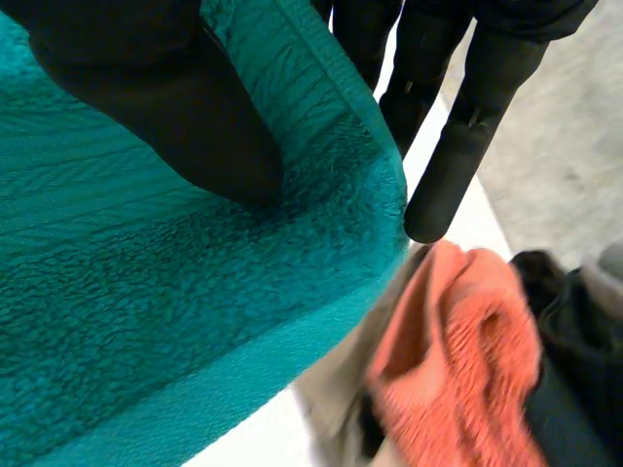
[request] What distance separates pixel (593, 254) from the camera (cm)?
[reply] approx. 50 cm
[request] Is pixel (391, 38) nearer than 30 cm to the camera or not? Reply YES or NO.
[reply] NO
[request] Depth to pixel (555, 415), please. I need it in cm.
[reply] approx. 15 cm
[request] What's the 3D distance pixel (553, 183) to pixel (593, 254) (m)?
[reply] approx. 0.11 m
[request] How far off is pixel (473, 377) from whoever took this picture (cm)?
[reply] approx. 16 cm
